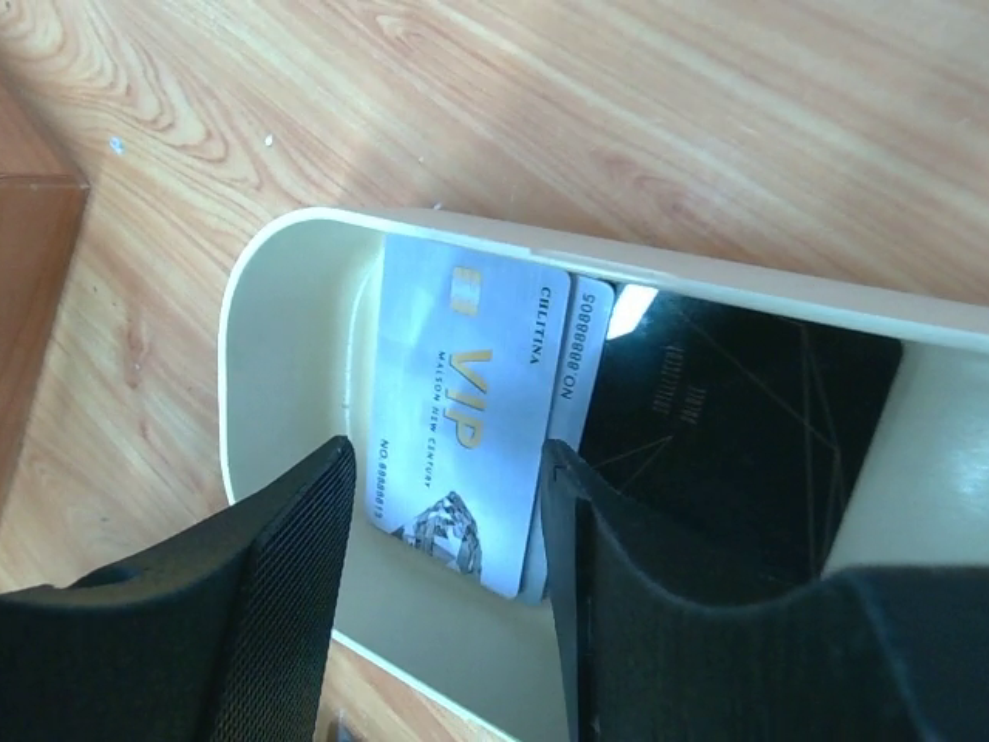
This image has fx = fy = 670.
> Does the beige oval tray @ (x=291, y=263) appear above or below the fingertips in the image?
above
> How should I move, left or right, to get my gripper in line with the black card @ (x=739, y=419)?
right
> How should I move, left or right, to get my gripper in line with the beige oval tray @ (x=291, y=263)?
left
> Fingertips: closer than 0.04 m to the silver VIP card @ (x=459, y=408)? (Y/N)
Y
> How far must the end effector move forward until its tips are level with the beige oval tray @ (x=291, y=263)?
4.6 cm
